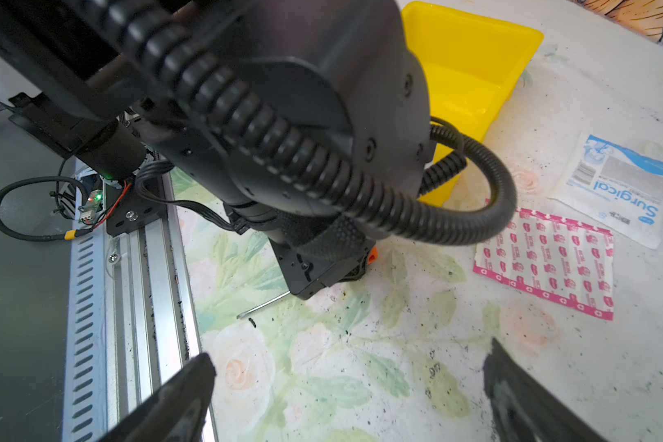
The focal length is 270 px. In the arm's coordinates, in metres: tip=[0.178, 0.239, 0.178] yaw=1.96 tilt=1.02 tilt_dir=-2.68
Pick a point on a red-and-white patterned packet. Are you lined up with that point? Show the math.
Red-and-white patterned packet: pixel (546, 260)
Going straight down, the gripper lands at: (370, 378)
Error right in the image ≈ 0.177 m
Error up in the image ≈ 0.091 m
Image right, in the arm's axes = (cos(yaw), sin(yaw)) = (cos(1.96), sin(1.96)) = (-0.379, 0.925)
Image up, in the arm's axes = (-sin(yaw), cos(yaw)) = (-0.925, -0.379)
Move = error right × image right + error up × image up = 0.177 × (-0.379, 0.925) + 0.091 × (-0.925, -0.379) = (-0.151, 0.129) m
Goal = tip + move = (0.178, 0.239) + (-0.151, 0.129) = (0.027, 0.368) m
Length of the move = √((-0.151)² + 0.129²) = 0.199 m
Lined up (within 0.02 m)? 0.199 ≥ 0.02, so no
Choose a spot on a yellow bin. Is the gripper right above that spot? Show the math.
Yellow bin: pixel (474, 57)
Going straight down, the gripper lands at: (370, 378)
Error right in the image ≈ 0.161 m
Error up in the image ≈ 0.355 m
Image right, in the arm's axes = (cos(yaw), sin(yaw)) = (cos(1.96), sin(1.96)) = (-0.379, 0.925)
Image up, in the arm's axes = (-sin(yaw), cos(yaw)) = (-0.925, -0.379)
Move = error right × image right + error up × image up = 0.161 × (-0.379, 0.925) + 0.355 × (-0.925, -0.379) = (-0.389, 0.014) m
Goal = tip + move = (0.178, 0.239) + (-0.389, 0.014) = (-0.211, 0.253) m
Length of the move = √((-0.389)² + 0.014²) = 0.389 m
Lined up (within 0.02 m)? 0.389 ≥ 0.02, so no
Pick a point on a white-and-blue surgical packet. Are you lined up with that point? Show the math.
White-and-blue surgical packet: pixel (619, 188)
Going straight down, the gripper lands at: (370, 378)
Error right in the image ≈ 0.272 m
Error up in the image ≈ 0.161 m
Image right, in the arm's axes = (cos(yaw), sin(yaw)) = (cos(1.96), sin(1.96)) = (-0.379, 0.925)
Image up, in the arm's axes = (-sin(yaw), cos(yaw)) = (-0.925, -0.379)
Move = error right × image right + error up × image up = 0.272 × (-0.379, 0.925) + 0.161 × (-0.925, -0.379) = (-0.252, 0.191) m
Goal = tip + move = (0.178, 0.239) + (-0.252, 0.191) = (-0.074, 0.430) m
Length of the move = √((-0.252)² + 0.191²) = 0.316 m
Lined up (within 0.02 m)? 0.316 ≥ 0.02, so no
